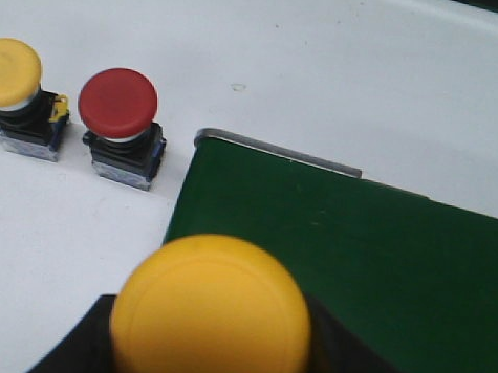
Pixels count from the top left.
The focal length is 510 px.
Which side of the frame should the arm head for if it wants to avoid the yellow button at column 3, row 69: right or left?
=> right
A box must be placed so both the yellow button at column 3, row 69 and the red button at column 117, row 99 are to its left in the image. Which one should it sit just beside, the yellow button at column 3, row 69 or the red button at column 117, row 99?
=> the red button
